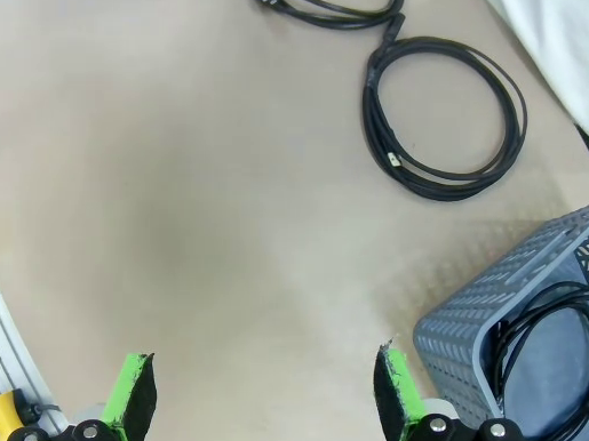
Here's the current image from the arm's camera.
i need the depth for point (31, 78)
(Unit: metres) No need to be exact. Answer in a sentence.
It's roughly 0.34 m from the lens.

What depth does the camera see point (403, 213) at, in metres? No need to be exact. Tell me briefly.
Roughly 0.35 m from the viewpoint.

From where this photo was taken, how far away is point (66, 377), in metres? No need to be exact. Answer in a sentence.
That's 0.30 m.

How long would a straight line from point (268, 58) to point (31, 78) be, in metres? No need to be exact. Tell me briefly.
0.24 m or so.

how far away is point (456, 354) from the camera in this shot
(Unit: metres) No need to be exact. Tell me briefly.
Looks like 0.24 m.

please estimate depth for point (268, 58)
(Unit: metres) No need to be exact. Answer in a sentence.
That's 0.36 m.

